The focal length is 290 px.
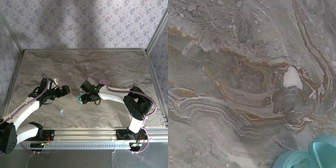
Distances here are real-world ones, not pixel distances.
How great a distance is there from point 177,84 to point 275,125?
0.08 m

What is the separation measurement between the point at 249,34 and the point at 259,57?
0.02 meters

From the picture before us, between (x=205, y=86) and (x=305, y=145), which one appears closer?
(x=205, y=86)

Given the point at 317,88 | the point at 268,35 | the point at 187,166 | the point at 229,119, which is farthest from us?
the point at 317,88

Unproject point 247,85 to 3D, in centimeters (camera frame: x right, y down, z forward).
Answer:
(-0.3, 0.2, 21.3)

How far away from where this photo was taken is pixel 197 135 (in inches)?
7.28

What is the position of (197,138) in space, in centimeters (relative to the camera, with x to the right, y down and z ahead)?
(-3.5, 3.5, 18.5)

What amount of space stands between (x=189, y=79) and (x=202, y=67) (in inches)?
0.51

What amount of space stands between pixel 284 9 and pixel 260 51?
0.04 m

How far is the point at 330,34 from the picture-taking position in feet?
0.90

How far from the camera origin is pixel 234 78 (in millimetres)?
207

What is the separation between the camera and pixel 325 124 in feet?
0.84

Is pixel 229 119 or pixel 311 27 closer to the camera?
pixel 229 119

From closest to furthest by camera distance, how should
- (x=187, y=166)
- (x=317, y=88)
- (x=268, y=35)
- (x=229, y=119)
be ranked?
(x=187, y=166), (x=229, y=119), (x=268, y=35), (x=317, y=88)

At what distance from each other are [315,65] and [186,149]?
0.451 feet

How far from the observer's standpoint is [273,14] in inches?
9.24

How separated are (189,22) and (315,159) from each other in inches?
5.30

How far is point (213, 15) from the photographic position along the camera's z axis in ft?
0.67

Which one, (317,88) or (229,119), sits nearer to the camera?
(229,119)

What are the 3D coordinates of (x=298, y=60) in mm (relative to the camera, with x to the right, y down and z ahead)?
(39, -20, 246)

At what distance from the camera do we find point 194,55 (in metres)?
0.19

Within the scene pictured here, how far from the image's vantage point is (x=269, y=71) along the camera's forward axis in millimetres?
226

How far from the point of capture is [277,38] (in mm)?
234
